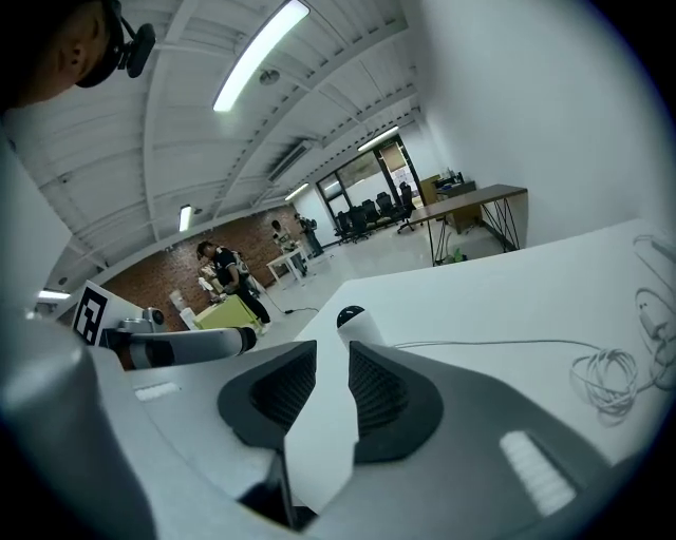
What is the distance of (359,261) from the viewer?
3.307 metres

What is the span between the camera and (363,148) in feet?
11.924

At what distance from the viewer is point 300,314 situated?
89.98 inches

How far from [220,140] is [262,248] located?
11.489ft

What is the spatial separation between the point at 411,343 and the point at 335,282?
2.582 m

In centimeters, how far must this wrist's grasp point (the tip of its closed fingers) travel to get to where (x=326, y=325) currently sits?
37.4

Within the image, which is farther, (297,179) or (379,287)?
(297,179)

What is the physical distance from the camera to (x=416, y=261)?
2188mm

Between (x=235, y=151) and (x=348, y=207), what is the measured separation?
3226mm

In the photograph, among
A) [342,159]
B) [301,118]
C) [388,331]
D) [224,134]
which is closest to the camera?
[388,331]

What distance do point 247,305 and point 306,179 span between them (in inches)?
164.29

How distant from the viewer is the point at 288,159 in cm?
306.8

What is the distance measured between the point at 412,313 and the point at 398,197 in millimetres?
4728

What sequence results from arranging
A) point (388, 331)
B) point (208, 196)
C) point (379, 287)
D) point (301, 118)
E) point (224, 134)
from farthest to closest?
point (208, 196), point (301, 118), point (224, 134), point (379, 287), point (388, 331)

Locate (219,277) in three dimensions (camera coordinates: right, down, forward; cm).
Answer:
(-163.0, 18.1, 197.0)

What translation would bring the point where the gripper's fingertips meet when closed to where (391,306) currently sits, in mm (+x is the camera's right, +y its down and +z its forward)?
(159, 58, 303)

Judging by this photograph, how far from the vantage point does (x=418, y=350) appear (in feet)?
0.822

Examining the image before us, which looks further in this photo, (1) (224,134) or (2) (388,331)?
(1) (224,134)

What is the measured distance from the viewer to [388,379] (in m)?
0.071

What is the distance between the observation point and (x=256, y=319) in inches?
83.20

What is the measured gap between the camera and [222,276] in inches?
76.90

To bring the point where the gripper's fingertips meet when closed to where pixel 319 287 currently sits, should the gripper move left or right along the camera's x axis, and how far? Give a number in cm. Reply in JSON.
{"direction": "left", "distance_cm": 27.6}

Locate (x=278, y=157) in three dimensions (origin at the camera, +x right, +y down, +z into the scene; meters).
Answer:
(-1.306, -2.496, 3.188)

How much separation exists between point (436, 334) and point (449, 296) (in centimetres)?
11.8

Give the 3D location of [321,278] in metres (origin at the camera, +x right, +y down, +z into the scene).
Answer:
(-0.275, 0.289, 3.311)

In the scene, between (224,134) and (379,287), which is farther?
(224,134)

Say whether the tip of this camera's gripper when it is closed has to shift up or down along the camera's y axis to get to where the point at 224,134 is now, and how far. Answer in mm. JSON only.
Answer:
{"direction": "up", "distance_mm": 1937}
